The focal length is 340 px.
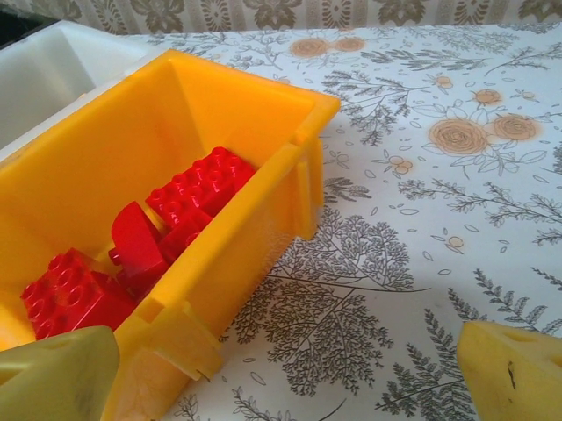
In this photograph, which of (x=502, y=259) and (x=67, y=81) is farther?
(x=67, y=81)

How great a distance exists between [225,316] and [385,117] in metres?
0.195

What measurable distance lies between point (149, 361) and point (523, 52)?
1.233ft

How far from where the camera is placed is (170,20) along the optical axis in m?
0.416

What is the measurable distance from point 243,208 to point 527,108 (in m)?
0.251

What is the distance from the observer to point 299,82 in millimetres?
311

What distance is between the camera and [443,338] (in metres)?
0.165

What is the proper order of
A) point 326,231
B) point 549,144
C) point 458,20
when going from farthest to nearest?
1. point 458,20
2. point 549,144
3. point 326,231

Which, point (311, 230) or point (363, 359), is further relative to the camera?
point (311, 230)

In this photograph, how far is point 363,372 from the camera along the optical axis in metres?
0.160

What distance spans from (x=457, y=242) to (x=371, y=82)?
16.9 cm

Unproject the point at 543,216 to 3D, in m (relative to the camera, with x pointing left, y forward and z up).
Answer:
(-0.153, 0.200, -0.004)

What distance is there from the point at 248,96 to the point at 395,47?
0.216m

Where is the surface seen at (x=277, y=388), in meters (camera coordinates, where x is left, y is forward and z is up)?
(0.003, 0.160, -0.083)

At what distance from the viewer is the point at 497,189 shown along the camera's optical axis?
8.48 inches

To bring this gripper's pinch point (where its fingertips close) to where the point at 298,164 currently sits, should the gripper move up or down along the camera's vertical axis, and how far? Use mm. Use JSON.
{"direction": "up", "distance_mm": 55}

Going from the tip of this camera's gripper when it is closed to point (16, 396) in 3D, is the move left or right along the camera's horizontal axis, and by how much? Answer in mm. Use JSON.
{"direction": "left", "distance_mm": 49}

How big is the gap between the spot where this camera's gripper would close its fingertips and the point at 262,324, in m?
0.090

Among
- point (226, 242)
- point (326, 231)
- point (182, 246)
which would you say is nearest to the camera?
point (226, 242)

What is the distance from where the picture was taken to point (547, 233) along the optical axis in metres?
0.193

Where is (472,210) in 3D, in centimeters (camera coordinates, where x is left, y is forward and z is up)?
(-11.6, 20.8, 0.0)

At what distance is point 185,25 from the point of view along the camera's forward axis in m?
0.420

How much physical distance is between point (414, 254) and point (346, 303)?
4.9 centimetres

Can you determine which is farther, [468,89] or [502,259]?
[468,89]

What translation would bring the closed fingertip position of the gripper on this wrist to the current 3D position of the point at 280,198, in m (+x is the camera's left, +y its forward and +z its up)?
(0.003, 0.064, 0.041)

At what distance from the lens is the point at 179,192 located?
21.2 cm

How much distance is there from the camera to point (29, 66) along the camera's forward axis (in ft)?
0.798
